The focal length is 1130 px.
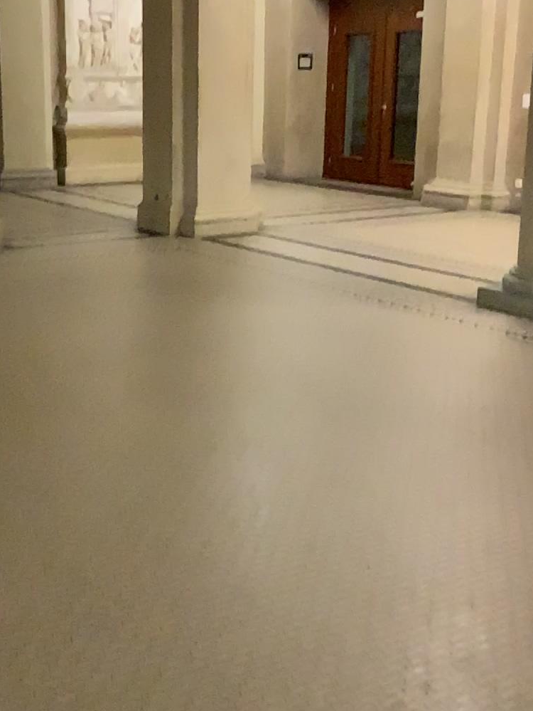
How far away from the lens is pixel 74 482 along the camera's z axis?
4126 millimetres

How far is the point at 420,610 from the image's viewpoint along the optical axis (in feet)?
10.7

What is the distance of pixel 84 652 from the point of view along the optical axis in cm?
296

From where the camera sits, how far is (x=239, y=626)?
313cm

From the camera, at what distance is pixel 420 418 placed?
4.96 metres

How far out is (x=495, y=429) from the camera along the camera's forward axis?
4853 millimetres

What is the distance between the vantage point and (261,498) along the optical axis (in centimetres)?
403
